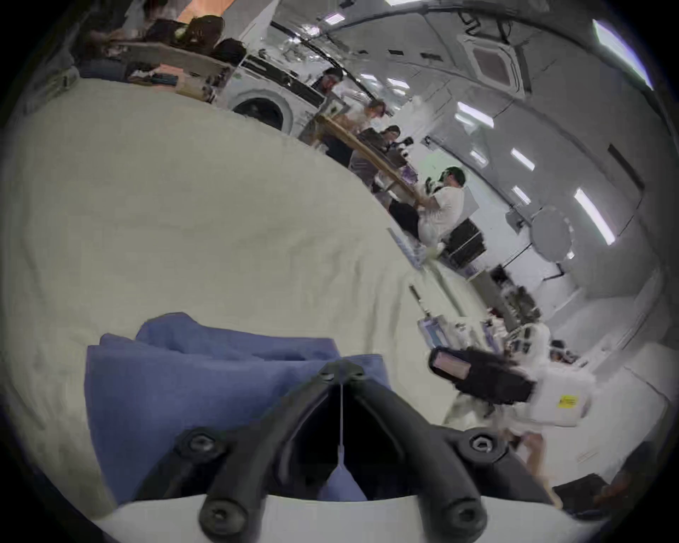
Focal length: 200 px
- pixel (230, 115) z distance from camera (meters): 0.485
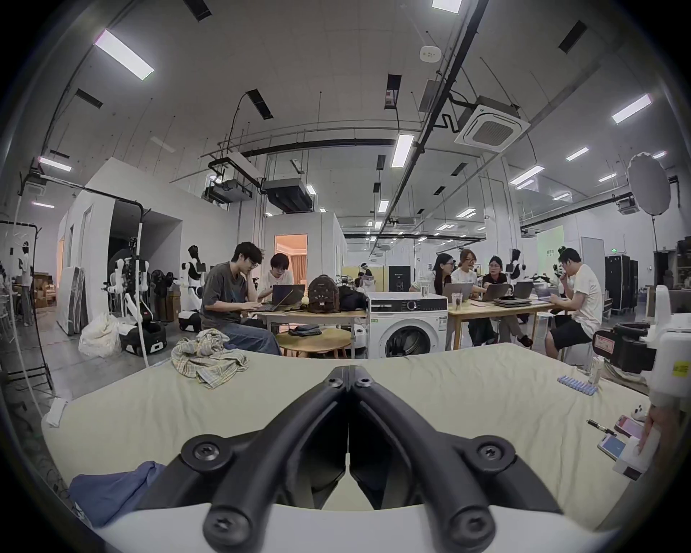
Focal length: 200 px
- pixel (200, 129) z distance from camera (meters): 3.814
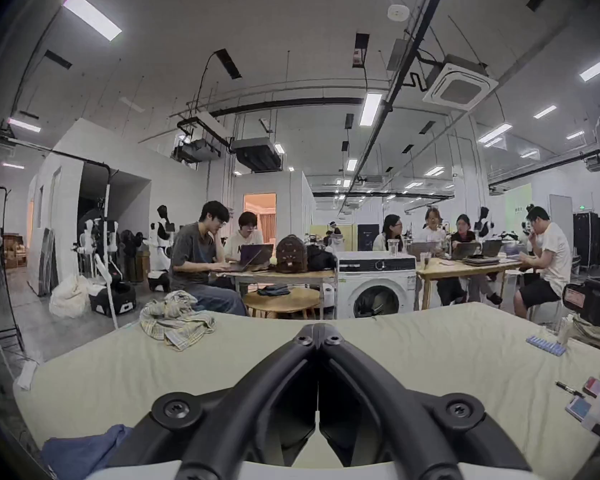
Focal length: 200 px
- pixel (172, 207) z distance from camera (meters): 4.688
